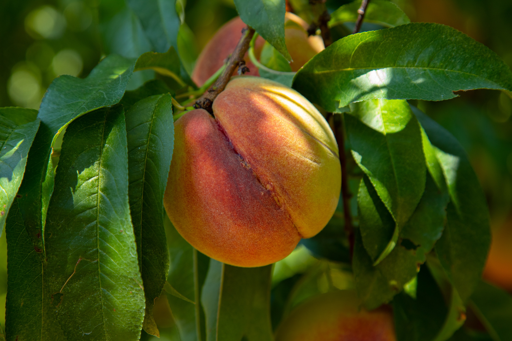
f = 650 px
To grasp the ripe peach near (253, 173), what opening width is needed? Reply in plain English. In reality, the ripe peach near (253, 173) is 7.1 cm wide.
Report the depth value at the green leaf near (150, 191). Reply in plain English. Along the camera's viewing axis, the green leaf near (150, 191) is 25.4 cm out.
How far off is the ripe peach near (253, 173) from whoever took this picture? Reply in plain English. The ripe peach near (253, 173) has a depth from the camera of 26.3 cm.
